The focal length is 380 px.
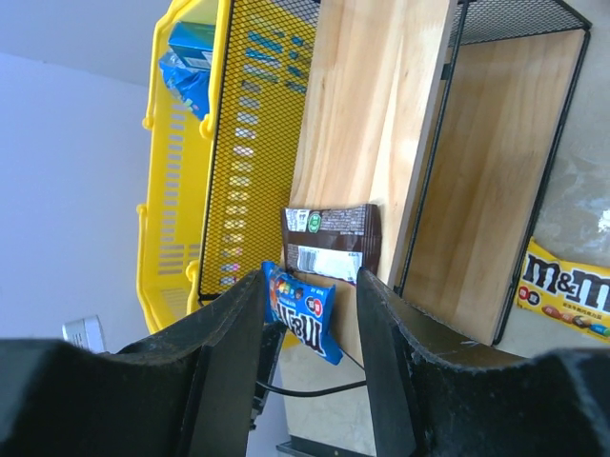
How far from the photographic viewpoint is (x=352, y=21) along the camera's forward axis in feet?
0.976

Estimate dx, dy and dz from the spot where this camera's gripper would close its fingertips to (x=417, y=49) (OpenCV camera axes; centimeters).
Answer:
(7.0, -13.8, 9.2)

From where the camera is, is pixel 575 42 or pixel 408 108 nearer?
pixel 408 108

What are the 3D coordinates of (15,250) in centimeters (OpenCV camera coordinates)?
(-46.2, 2.6, 57.6)

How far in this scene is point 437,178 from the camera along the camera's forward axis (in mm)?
408

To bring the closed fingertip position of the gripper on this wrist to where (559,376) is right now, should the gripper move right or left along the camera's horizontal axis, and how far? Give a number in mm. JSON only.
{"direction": "right", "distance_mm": 23}

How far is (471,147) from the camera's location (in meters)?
0.375

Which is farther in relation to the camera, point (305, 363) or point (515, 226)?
point (305, 363)

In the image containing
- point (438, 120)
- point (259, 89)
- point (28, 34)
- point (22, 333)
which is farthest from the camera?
point (28, 34)

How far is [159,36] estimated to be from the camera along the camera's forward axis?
0.560 metres

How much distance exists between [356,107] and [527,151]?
163mm

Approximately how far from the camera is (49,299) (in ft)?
1.909

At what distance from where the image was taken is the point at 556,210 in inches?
12.78

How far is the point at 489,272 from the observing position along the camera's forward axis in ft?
1.174

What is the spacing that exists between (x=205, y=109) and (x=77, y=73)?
353 millimetres

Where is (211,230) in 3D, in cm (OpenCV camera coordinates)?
(-10.1, -0.4, 37.5)

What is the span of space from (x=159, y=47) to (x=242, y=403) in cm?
61.0

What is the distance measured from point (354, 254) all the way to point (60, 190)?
59.3 cm

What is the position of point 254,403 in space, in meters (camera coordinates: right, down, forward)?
(-0.045, 0.132, 0.291)

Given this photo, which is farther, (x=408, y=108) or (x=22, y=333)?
(x=22, y=333)

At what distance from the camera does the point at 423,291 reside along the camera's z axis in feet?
1.384

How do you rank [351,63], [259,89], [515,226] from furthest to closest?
[259,89] → [515,226] → [351,63]

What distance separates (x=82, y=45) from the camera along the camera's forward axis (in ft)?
2.139

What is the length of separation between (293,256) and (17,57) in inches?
26.58

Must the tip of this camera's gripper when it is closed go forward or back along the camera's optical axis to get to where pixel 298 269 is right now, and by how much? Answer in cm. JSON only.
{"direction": "forward", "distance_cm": 18.3}

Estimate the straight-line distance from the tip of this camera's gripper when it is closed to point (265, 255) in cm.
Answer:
29.0

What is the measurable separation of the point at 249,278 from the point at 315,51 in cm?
27.7
